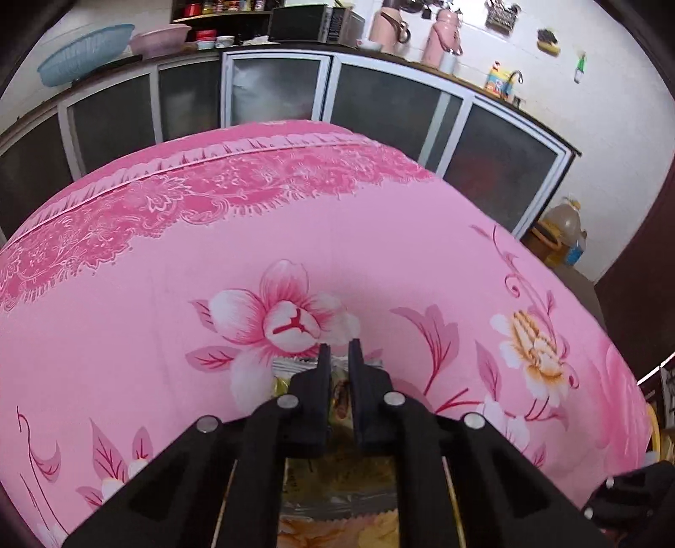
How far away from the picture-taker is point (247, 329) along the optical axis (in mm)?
142

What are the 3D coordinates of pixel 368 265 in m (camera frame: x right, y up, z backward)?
(0.024, 0.016, -0.193)

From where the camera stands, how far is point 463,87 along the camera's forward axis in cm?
70.1

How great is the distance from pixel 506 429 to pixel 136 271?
277 mm

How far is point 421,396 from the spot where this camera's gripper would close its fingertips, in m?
0.056

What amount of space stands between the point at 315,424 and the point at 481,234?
28.0 centimetres

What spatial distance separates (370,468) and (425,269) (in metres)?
0.160

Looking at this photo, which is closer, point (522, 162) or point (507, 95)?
point (522, 162)

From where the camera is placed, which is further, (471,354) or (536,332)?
(536,332)

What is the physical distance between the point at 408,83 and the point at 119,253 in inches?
44.36

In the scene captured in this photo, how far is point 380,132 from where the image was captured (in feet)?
3.289

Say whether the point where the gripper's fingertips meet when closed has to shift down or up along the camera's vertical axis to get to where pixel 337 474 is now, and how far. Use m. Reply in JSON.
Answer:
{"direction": "down", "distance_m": 0.035}

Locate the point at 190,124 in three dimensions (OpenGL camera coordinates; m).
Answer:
(-0.813, 0.900, -1.052)

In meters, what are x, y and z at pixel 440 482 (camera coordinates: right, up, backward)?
(0.024, -0.046, -0.044)

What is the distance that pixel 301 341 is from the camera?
14.4 centimetres

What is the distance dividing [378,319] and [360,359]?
0.206 feet

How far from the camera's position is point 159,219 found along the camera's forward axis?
182 mm

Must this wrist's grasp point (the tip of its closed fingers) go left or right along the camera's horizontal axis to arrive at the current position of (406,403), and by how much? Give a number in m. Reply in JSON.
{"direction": "right", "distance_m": 0.023}

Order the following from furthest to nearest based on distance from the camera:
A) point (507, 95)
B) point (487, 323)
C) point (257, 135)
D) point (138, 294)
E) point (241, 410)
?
1. point (507, 95)
2. point (257, 135)
3. point (487, 323)
4. point (138, 294)
5. point (241, 410)

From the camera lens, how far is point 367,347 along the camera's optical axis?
0.490ft

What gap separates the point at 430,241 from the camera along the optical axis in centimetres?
23.1

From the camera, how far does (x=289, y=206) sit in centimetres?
22.2

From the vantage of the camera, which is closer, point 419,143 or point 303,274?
point 303,274

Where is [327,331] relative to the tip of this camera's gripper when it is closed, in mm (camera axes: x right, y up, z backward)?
(-6, 8, -21)

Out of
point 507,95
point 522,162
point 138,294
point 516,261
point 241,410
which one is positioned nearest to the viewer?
point 241,410

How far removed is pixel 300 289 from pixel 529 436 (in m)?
0.195

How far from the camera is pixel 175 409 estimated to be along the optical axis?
101mm
